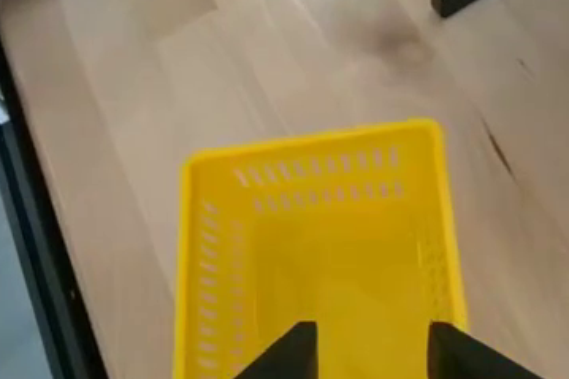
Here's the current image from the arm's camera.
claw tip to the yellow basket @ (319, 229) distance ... 0.155 meters
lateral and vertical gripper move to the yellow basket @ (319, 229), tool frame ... 0.016 meters to the left and 0.023 meters down
